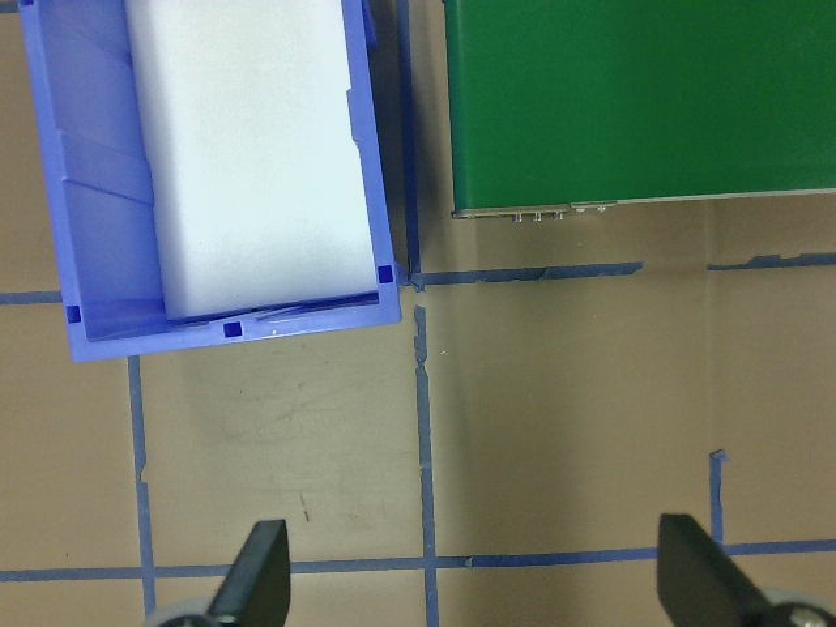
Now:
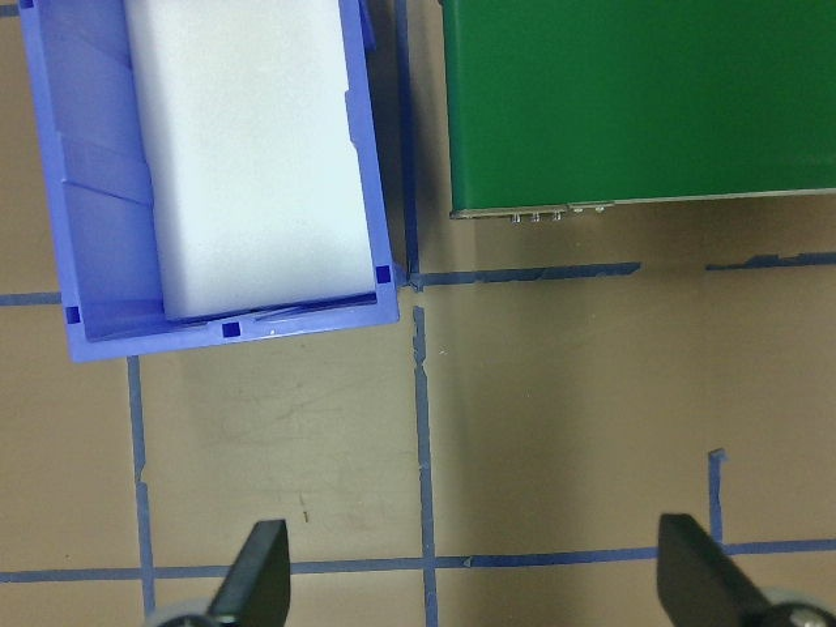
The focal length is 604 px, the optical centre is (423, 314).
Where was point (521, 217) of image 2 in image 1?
[523, 217]
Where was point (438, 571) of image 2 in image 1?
[439, 571]
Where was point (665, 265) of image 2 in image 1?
[667, 265]
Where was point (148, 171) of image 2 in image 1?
[148, 170]
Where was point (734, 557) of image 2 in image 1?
[735, 557]
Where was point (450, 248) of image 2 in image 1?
[451, 248]
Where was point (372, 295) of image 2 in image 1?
[374, 295]
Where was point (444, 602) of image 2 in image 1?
[445, 602]
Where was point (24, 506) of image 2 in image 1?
[24, 505]
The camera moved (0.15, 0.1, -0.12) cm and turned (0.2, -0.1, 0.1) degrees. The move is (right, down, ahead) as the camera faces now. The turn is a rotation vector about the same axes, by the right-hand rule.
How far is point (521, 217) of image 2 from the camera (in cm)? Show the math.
In image 1: (523, 217)
Lens distortion: small
Corrected for the turn = (523, 217) rotated by (-0.2, 0.1, -0.1) degrees = (524, 219)
Shift in x = 524 - 521 = 3 px, too small to triangulate
Depth ≈ 47.8 cm
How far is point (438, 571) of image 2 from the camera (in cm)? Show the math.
In image 1: (439, 571)
Lens distortion: small
Corrected for the turn = (439, 571) rotated by (-0.2, 0.1, -0.1) degrees = (441, 573)
Shift in x = 441 - 438 = 3 px, too small to triangulate
Depth ≈ 51.4 cm
